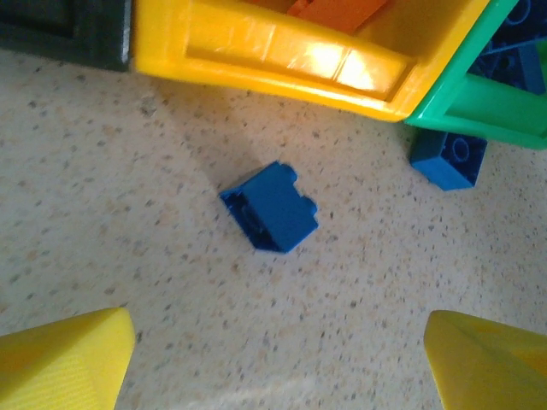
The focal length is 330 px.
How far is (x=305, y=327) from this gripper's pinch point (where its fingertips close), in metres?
0.07

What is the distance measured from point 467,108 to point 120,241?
0.17 meters

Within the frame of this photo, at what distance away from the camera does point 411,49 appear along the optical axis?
141mm

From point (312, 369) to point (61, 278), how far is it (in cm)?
11.8

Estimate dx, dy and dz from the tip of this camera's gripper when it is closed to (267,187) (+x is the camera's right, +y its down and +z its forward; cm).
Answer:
(-0.3, -4.1, 3.2)

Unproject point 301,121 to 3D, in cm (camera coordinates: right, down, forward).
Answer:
(1.4, -4.2, 16.9)

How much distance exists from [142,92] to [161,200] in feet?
0.15

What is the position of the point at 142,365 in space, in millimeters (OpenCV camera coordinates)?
(-52, 64, 132)

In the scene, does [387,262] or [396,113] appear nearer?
[396,113]

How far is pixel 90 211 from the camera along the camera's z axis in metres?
0.13

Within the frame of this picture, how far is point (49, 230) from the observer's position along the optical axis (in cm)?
12.2

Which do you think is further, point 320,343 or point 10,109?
point 320,343

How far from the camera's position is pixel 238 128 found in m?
0.15

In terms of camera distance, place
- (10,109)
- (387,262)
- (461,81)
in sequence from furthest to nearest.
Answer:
(387,262) → (461,81) → (10,109)

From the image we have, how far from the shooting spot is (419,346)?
191mm

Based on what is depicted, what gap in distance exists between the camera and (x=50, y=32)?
0.10 metres

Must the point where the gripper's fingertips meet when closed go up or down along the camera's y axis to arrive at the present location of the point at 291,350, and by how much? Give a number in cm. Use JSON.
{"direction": "down", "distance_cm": 3.5}

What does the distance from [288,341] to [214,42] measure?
131 mm

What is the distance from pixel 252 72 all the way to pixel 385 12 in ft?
0.28

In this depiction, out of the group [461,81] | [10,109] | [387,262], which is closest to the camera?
[10,109]

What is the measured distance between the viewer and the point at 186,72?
113mm

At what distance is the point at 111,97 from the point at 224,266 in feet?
0.28

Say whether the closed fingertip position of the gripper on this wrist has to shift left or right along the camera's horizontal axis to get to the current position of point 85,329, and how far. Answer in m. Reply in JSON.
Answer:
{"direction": "left", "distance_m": 0.045}

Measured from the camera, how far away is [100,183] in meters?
0.13

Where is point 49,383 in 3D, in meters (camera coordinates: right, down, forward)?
(-0.041, 0.033, 0.061)

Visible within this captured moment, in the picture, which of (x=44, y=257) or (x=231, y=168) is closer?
(x=44, y=257)

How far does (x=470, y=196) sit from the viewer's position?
21.7 centimetres
